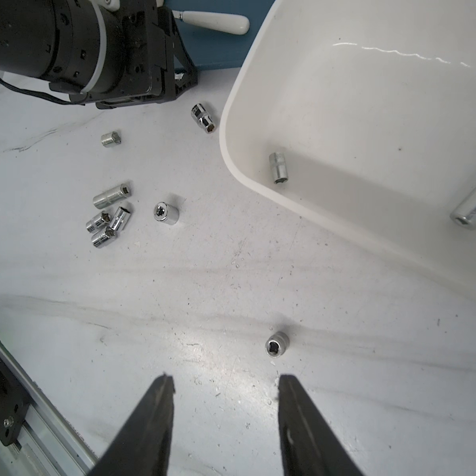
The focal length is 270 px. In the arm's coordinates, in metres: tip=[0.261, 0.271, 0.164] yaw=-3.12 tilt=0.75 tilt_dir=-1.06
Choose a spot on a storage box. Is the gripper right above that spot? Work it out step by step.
Storage box: at (349, 123)
Spot straight below the gripper: (297, 332)
Error right in the image ~ 0.053 m
Error up in the image ~ 0.165 m
Image right, in the arm's axes = (cos(yaw), sin(yaw)) = (cos(-3.12), sin(-3.12)) = (-1.000, -0.022)
Image up, in the arm's axes = (-sin(yaw), cos(yaw)) = (0.022, -1.000)
Move = error right * image right + error up * image up = 0.053 * (-1.000, -0.022) + 0.165 * (0.022, -1.000) = (-0.049, -0.166) m
New position = tip + move = (0.261, 0.271) + (-0.049, -0.166) = (0.212, 0.105) m
Length of the move = sqrt((-0.049)**2 + (-0.166)**2) = 0.173 m
Lined up (within 0.02 m)? 0.173 >= 0.02, so no
